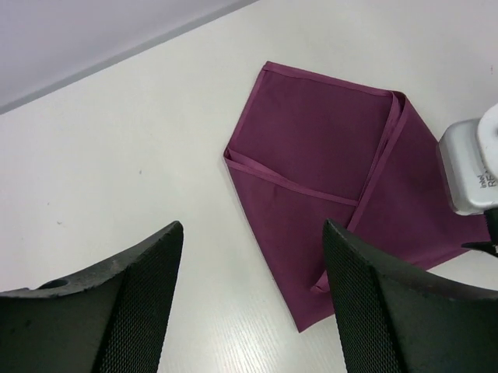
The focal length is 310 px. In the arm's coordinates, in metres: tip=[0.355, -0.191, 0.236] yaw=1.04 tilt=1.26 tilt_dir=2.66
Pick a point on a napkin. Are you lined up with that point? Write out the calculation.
Napkin: at (327, 172)
Where the gripper would land, going straight down: (278, 272)
Offset right in the picture ~ 0.065 m
Offset up in the picture ~ 0.120 m
Picture right, in the arm's axes = (cos(yaw), sin(yaw)) = (cos(1.04), sin(1.04)) = (0.506, 0.862)
Picture up, in the arm's axes = (-sin(yaw), cos(yaw)) = (-0.862, 0.506)
Move = offset right * picture right + offset up * picture up = 0.065 * (0.506, 0.862) + 0.120 * (-0.862, 0.506) = (-0.071, 0.117) m
Goal = tip + move = (0.355, -0.191) + (-0.071, 0.117) = (0.284, -0.074) m
Distance to move = sqrt((-0.071)**2 + 0.117**2) = 0.137 m
Lined up (within 0.02 m)? 0.137 >= 0.02, so no
